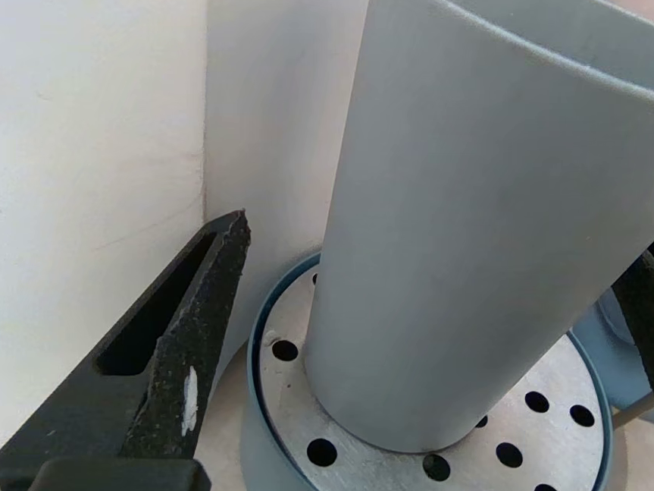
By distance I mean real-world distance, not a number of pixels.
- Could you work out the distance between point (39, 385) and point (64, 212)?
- ~0.066 m
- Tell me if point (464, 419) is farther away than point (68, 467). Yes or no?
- yes
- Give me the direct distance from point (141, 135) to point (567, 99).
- ~0.084 m
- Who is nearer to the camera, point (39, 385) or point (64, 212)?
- point (64, 212)
